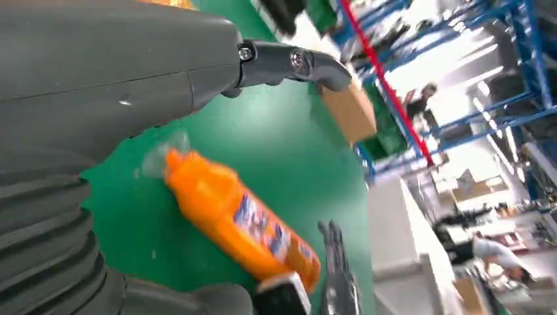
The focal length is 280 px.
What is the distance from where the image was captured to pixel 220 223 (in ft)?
1.007

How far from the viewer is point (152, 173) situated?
0.316 meters

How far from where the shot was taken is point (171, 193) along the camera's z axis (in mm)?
327

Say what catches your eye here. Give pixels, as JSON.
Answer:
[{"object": "bottle", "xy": [243, 220]}]
